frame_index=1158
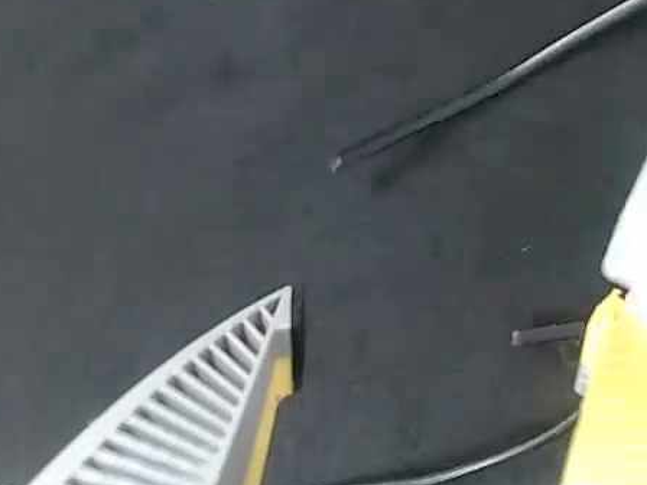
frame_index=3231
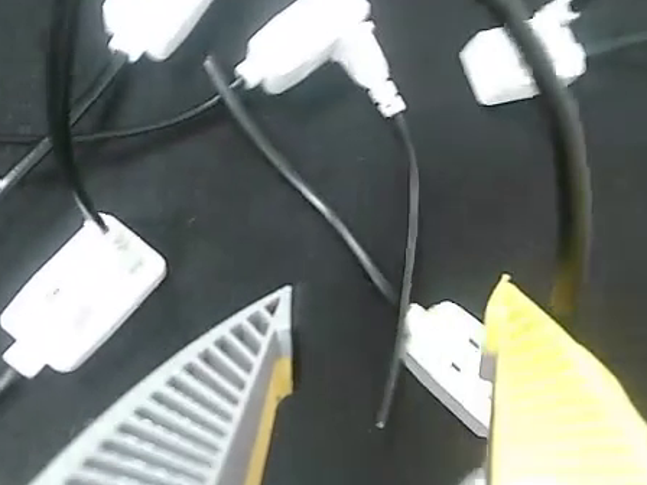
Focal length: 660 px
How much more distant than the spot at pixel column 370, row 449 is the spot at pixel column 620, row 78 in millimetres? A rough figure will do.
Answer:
78 millimeters
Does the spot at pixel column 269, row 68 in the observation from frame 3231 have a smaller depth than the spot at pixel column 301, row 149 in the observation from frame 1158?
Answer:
no
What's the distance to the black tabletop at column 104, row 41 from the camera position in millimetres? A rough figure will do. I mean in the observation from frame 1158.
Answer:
253 millimeters
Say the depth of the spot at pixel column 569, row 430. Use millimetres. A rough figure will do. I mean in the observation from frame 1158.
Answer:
186 millimeters
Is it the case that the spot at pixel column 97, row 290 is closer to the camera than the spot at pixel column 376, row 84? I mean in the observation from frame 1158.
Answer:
no
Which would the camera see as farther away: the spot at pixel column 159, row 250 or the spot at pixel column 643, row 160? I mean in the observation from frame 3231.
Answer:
the spot at pixel column 643, row 160
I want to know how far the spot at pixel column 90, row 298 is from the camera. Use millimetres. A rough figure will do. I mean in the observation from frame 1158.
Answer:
247 millimeters
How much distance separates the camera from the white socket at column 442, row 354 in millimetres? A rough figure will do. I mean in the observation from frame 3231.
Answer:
248 millimeters
